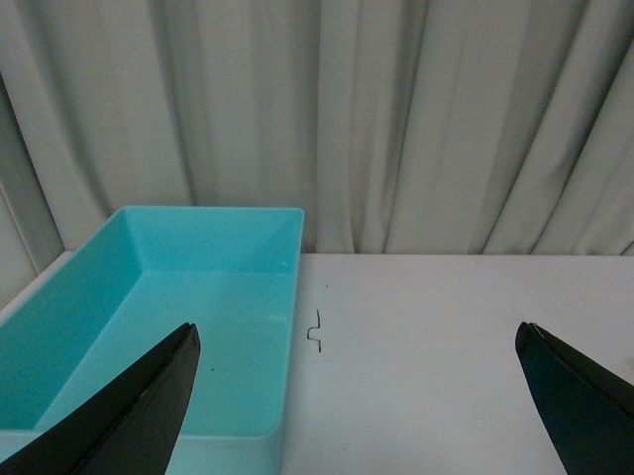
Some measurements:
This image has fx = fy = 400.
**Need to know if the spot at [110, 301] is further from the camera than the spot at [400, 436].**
yes

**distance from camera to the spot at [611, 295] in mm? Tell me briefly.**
Roughly 535 millimeters from the viewpoint.

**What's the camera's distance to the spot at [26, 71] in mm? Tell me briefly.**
Estimated at 446 millimeters.

